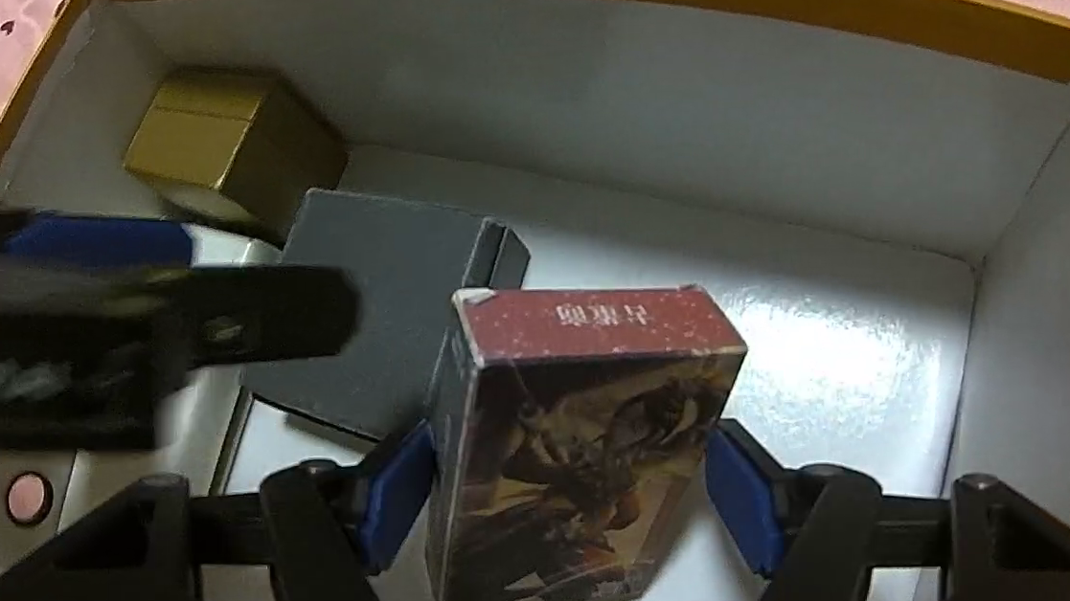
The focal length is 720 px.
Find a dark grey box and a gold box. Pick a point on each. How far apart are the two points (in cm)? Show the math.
Dark grey box: pixel (405, 253), depth ≈ 21.6 cm
Gold box: pixel (230, 144), depth ≈ 21.9 cm
Offset across the image ≈ 7.3 cm
Depth offset = 21.9 - 21.6 = 0.3 cm
Straight-line distance = sqrt(offset across the image^2 + depth offset^2) = sqrt(7.3^2 + 0.3^2) = 7.3 cm
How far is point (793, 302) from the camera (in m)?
0.21
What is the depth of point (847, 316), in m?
0.21
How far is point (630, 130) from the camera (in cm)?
19.9
